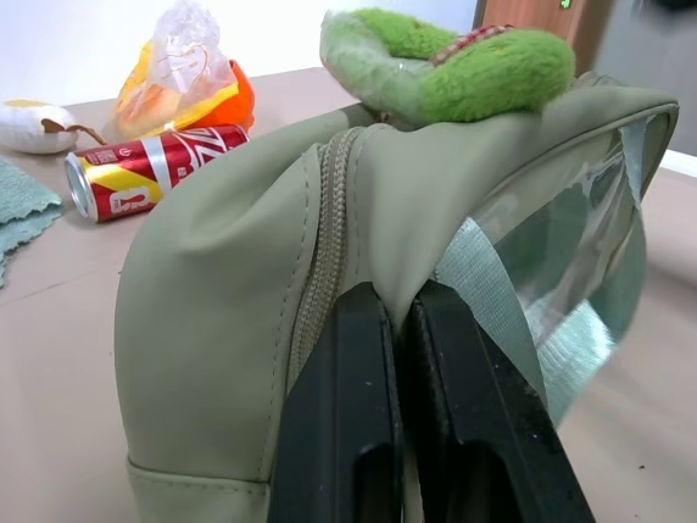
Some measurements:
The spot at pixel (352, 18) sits 15 cm from the camera.
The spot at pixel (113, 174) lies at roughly 35 cm from the camera.
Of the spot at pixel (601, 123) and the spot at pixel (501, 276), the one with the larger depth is the spot at pixel (601, 123).
